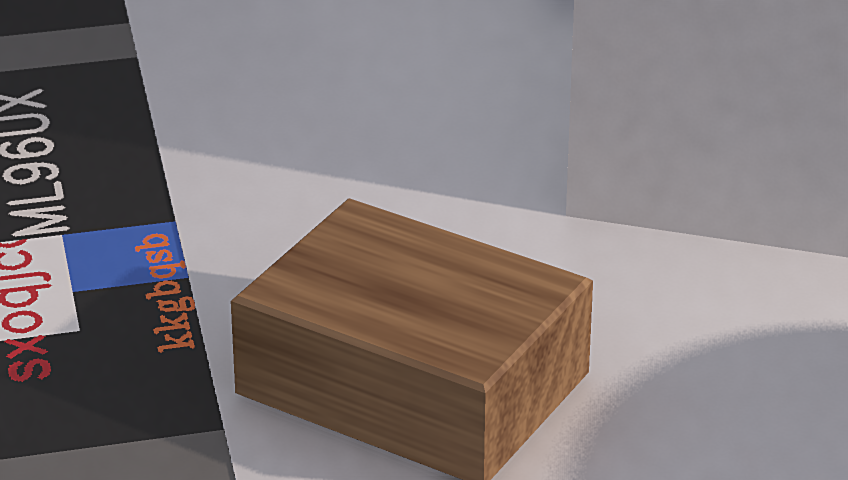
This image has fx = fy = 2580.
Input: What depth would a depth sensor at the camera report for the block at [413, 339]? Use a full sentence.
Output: In camera coordinates, the block at [413, 339] has a depth of 20.0 inches.
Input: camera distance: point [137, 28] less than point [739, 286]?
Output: No
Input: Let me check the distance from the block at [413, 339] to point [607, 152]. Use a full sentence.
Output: Measured point to point, the block at [413, 339] and point [607, 152] are 3.6 inches apart.
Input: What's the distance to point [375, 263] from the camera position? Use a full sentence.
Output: From where the picture was taken, point [375, 263] is about 20.8 inches away.
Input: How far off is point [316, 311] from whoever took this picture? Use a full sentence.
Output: Point [316, 311] lies at roughly 20.3 inches from the camera.
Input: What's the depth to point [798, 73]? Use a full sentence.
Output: From the viewpoint of this photo, point [798, 73] is 21.8 inches away.
